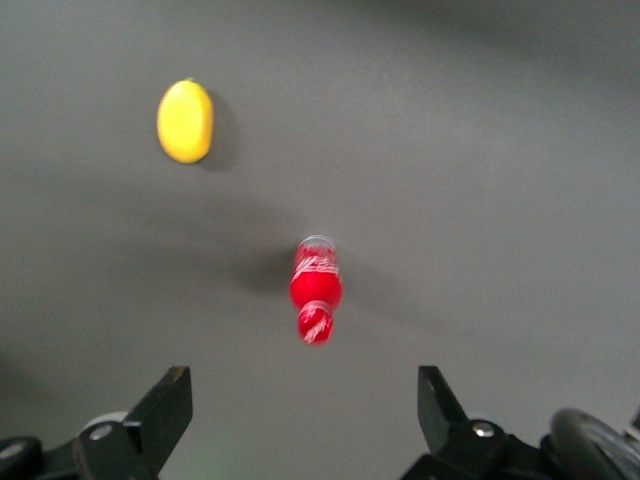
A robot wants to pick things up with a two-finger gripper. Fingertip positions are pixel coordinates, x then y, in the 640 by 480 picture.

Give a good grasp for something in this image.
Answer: [[280, 327], [349, 290]]

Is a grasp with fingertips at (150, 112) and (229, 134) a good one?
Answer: Yes

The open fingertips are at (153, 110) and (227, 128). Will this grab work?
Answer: Yes

